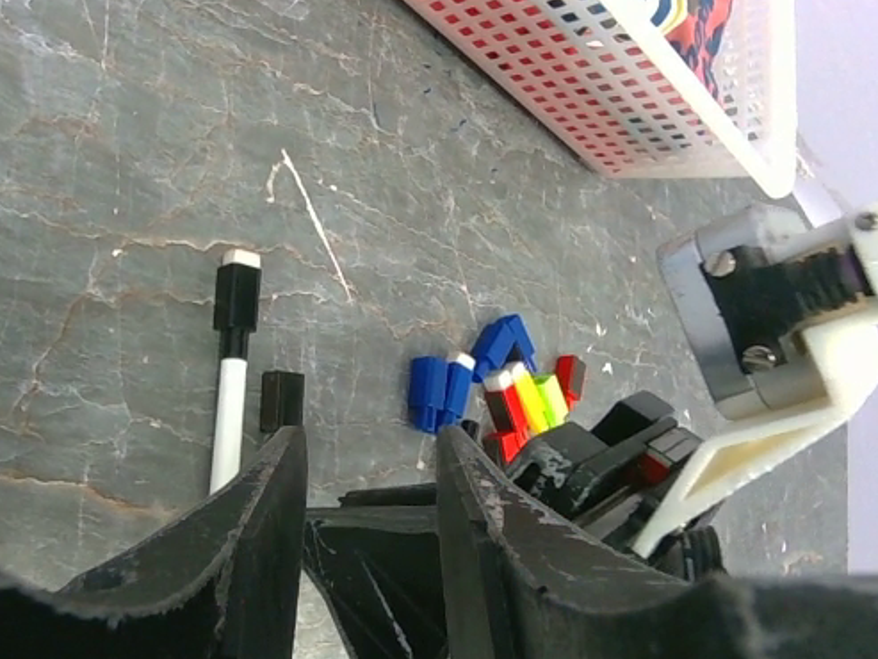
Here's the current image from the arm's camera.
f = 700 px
(1) How much further along its pointing direction must the tool tip go to reach the level of the white basket at (558,32) in millimetres? Leave out the unit.
Solution: 232
(2) What's the sideways correction so the jaws line up with the white basket at (558,32) in millimetres?
Solution: right by 85
